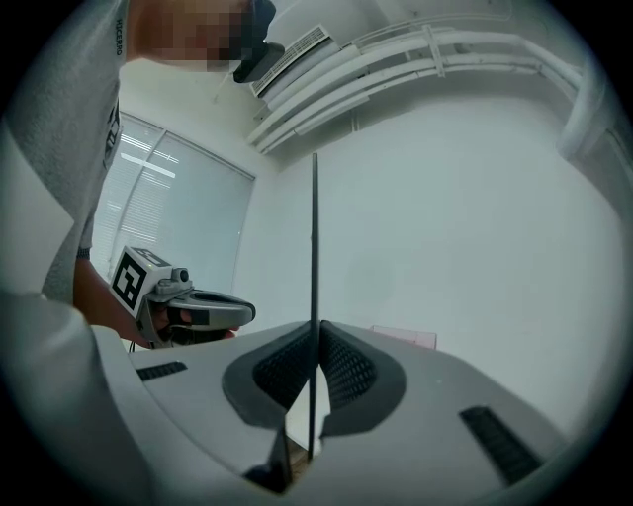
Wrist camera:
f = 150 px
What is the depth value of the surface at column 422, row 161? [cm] 73.0 centimeters
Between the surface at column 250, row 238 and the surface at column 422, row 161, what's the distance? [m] 1.562 meters
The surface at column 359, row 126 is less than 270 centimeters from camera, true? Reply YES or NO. YES
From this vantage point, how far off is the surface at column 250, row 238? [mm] 1435 millimeters
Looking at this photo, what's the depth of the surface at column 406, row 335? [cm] 60.7 centimeters
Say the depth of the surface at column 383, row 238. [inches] 32.4 inches
